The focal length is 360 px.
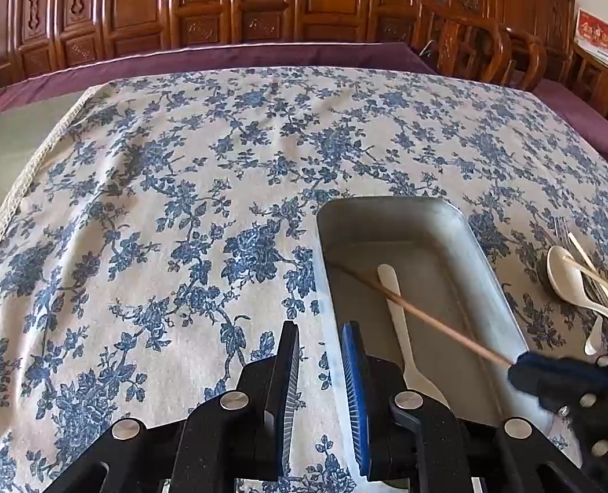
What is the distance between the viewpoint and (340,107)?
505 millimetres

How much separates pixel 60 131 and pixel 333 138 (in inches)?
16.55

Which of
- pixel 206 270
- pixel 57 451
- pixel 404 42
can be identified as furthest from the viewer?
pixel 404 42

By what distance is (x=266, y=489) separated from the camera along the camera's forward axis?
0.176 meters

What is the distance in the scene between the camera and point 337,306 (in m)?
0.270

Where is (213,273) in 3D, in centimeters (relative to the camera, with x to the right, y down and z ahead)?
(-7.5, 2.2, 28.7)

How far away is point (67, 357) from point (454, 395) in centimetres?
29.1

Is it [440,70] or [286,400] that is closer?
[286,400]

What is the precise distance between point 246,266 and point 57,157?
0.345m

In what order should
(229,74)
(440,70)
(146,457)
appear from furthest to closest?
(440,70), (229,74), (146,457)

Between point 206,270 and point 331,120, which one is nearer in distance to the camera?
point 206,270

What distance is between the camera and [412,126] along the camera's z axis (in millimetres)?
479

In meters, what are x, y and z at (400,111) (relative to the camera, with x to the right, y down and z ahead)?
(0.148, -0.210, 0.511)

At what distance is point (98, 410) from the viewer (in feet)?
0.656

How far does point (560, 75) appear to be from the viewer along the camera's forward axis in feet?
3.975

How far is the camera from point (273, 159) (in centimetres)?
39.5

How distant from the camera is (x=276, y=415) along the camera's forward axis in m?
0.077

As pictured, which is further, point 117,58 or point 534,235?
point 117,58

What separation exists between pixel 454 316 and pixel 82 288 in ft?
1.039

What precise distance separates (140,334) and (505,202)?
0.405m

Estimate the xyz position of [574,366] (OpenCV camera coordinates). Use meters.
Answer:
(0.132, 0.060, 0.131)

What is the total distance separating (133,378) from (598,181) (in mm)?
681

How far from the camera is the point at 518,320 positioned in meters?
0.265
